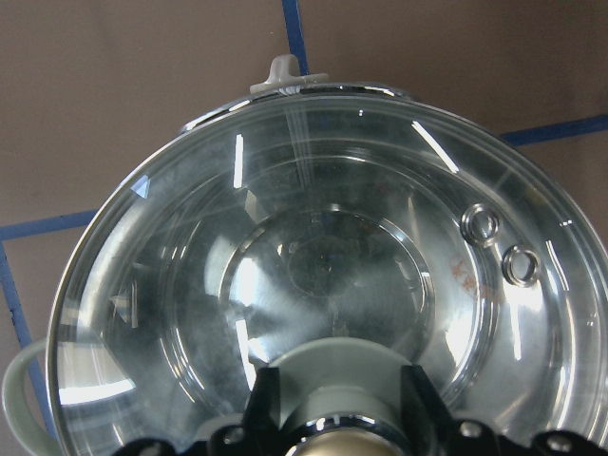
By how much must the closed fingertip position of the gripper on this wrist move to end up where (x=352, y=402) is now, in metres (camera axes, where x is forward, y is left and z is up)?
(-0.020, -0.003, 0.004)

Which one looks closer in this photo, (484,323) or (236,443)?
(236,443)

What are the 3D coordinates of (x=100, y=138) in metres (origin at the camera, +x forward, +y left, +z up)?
(0.301, 0.144, 0.060)

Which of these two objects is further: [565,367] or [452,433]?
[565,367]

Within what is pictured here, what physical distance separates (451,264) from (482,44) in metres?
0.149

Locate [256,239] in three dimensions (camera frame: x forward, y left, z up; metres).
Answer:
(0.259, 0.031, -0.009)

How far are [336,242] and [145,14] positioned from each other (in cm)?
19.4

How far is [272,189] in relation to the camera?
0.231m

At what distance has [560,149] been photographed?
29.7 centimetres

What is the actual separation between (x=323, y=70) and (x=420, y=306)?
0.164m

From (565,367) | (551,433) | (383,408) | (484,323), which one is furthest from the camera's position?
(484,323)

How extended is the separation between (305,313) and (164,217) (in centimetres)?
11.4

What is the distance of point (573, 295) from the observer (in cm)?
18.6

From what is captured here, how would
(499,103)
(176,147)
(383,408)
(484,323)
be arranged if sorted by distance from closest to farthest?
(383,408), (176,147), (484,323), (499,103)

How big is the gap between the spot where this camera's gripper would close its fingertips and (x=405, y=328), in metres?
0.123

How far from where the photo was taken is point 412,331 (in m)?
0.271

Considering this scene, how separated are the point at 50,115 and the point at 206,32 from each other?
0.397ft

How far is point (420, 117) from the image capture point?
6.85 inches

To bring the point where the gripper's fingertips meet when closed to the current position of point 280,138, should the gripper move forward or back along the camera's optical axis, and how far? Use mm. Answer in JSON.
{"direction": "forward", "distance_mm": 28}

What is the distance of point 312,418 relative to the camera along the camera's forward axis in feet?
0.437

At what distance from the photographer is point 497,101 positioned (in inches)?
11.50

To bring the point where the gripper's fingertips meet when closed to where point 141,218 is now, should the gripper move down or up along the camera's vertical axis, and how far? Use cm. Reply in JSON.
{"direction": "up", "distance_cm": 6.3}

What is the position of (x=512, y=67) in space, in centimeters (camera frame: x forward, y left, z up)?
(28.8, -13.3, 10.4)

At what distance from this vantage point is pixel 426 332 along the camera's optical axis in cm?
26.8

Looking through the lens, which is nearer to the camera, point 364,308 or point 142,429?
point 142,429

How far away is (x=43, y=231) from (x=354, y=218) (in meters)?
0.224

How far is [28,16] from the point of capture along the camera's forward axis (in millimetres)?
287
